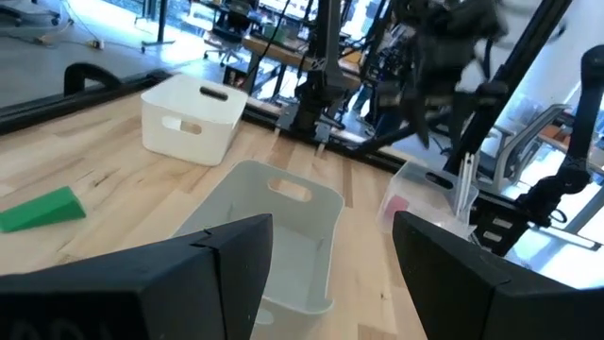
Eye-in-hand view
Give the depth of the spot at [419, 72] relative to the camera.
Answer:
439 millimeters.
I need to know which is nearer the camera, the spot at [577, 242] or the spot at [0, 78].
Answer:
The spot at [0, 78].
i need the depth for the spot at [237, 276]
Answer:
71 millimeters.
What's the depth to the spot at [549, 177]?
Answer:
694 millimeters.
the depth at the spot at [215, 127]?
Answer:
458 millimeters.
